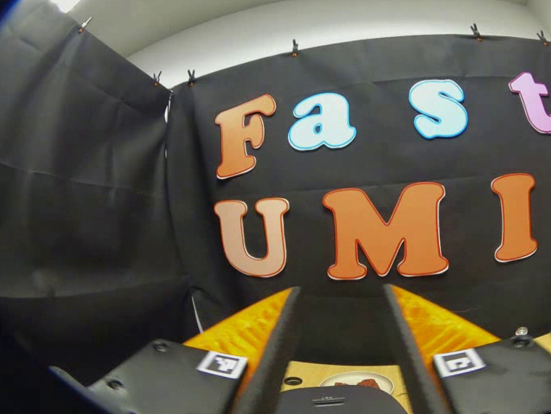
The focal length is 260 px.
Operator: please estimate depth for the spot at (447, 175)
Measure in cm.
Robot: Approximately 61.4cm.
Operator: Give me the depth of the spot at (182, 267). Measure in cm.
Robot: Approximately 105.5cm.
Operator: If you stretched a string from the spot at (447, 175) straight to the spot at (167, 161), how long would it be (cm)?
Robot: Approximately 110.7cm.
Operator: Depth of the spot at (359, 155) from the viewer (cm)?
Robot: Approximately 74.7cm.
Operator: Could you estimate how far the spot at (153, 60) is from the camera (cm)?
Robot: Approximately 176.4cm.
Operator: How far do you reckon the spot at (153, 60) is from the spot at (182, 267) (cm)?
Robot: Approximately 198.0cm.
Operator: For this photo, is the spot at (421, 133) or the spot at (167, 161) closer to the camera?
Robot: The spot at (421, 133).
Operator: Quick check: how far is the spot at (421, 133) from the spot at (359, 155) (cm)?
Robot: Approximately 21.4cm.
